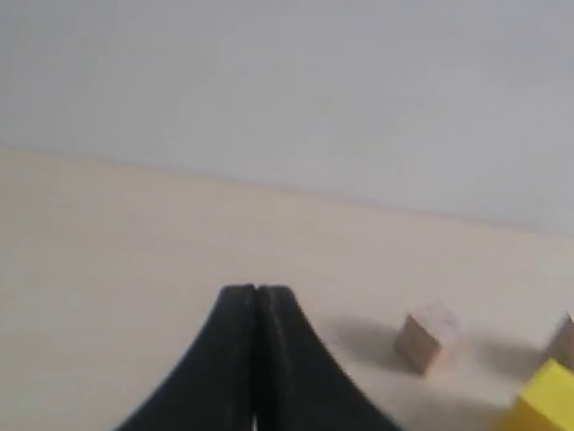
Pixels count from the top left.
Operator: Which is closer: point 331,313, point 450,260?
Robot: point 331,313
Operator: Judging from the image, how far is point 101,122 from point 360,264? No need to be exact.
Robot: approximately 308 mm
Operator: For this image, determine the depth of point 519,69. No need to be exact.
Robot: approximately 638 mm
